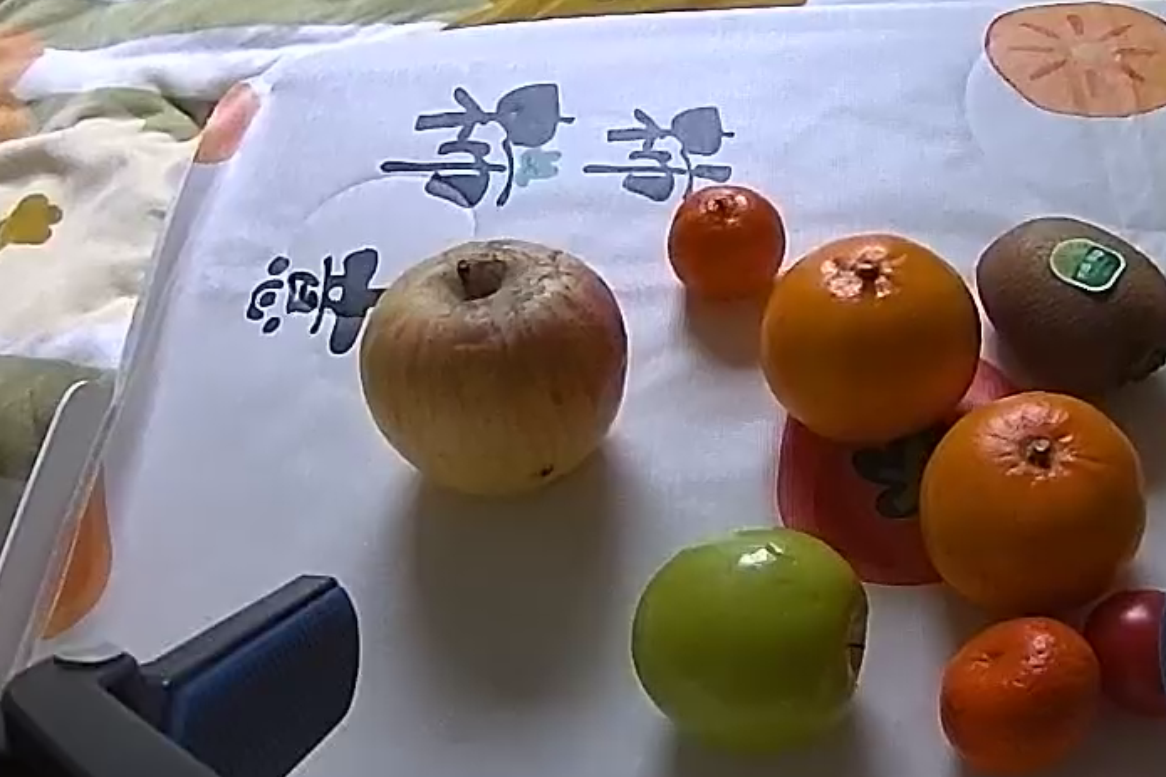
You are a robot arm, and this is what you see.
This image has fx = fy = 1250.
If a gripper meant to grasp the leftmost of the kiwi or the green apple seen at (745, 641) in the image slipped onto the other one, which did it end up grasping? -> the kiwi
In the camera image, which way does the gripper travel when it goes straight from the green apple over to the kiwi: right or left? -> right
